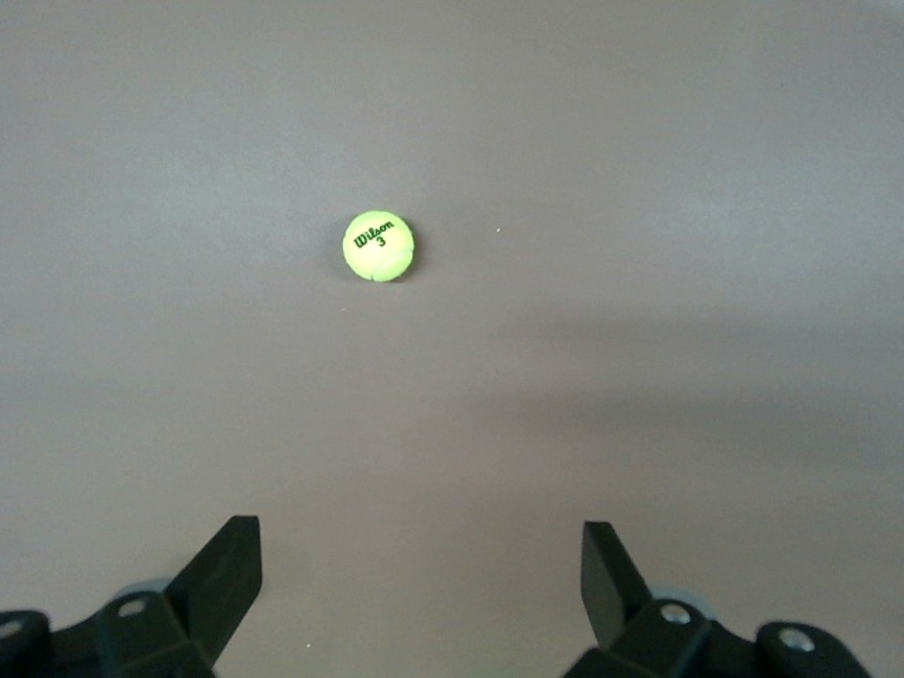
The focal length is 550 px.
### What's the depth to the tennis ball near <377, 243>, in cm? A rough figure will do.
51

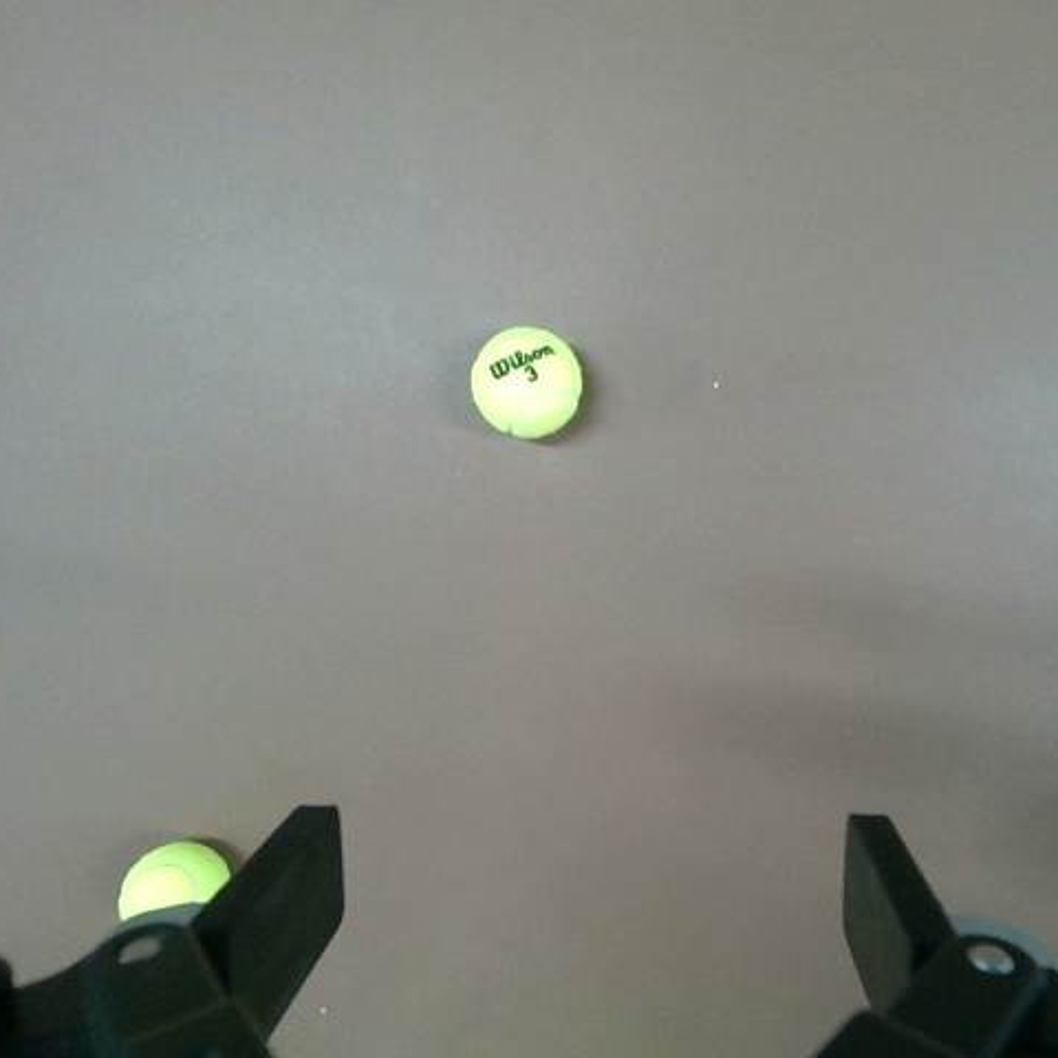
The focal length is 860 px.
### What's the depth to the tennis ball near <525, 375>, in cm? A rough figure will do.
51

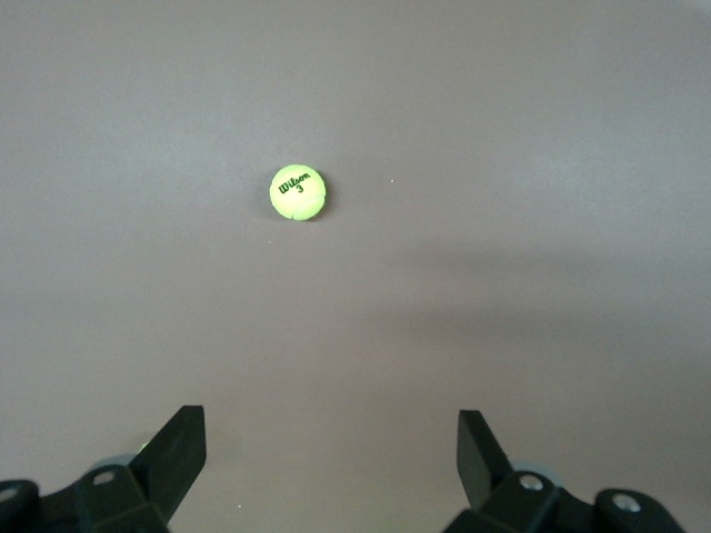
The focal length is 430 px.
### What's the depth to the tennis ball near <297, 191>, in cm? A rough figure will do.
51

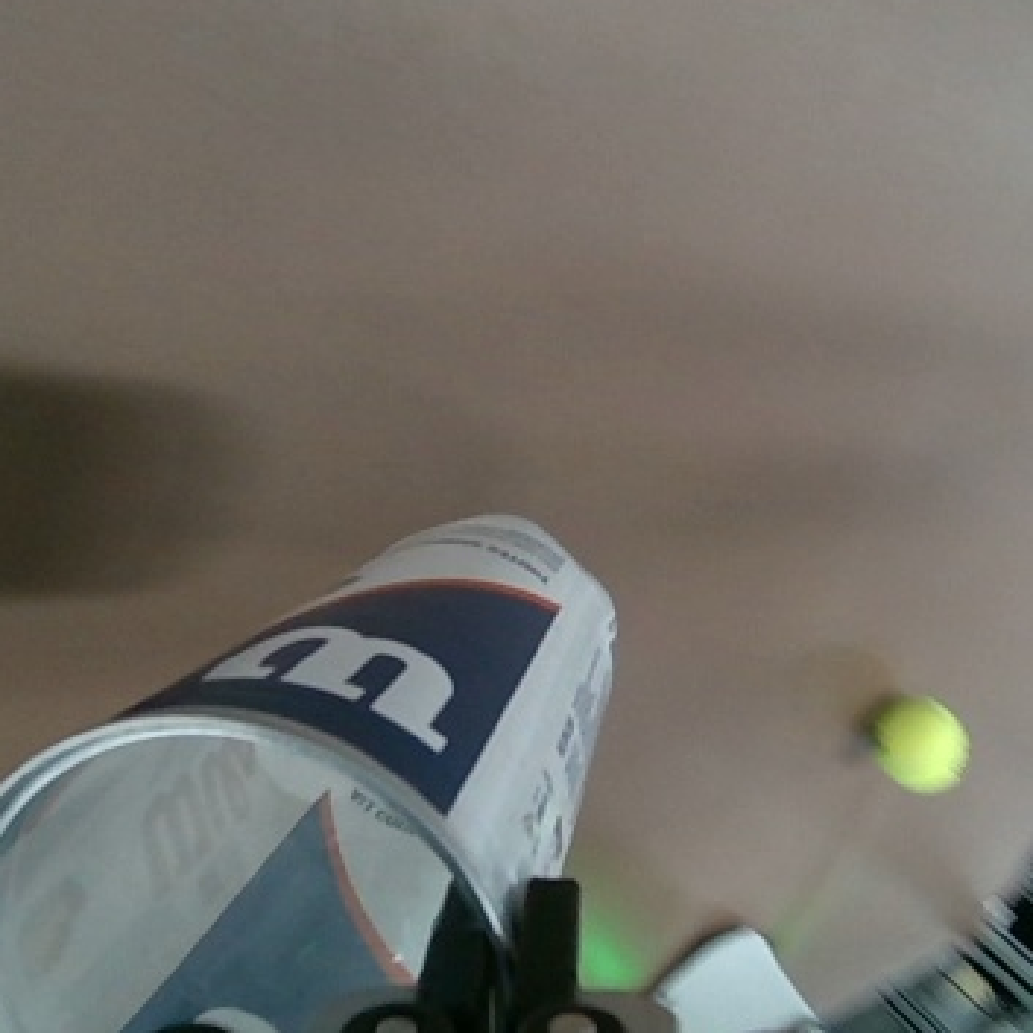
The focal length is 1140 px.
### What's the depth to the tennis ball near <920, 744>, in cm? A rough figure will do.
84

